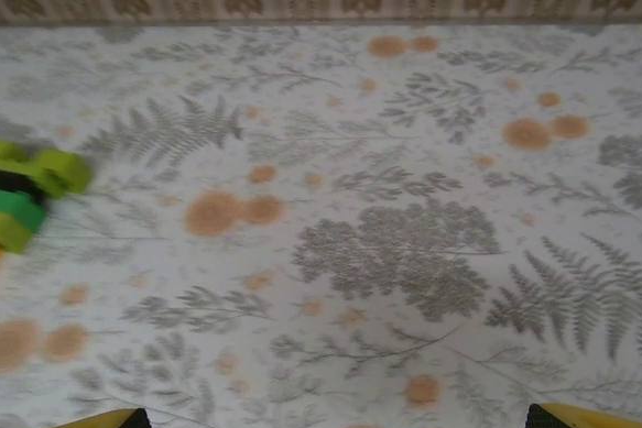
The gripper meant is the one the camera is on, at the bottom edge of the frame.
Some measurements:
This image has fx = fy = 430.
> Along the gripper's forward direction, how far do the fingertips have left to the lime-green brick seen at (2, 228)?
Roughly 238 millimeters ahead of the tips.
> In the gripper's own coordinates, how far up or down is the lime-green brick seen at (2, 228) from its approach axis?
The up/down move of the end effector in its own frame that lines it up with the lime-green brick seen at (2, 228) is 41 millimeters down.
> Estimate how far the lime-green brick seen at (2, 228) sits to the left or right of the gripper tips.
253 millimeters left to line up with the lime-green brick seen at (2, 228).
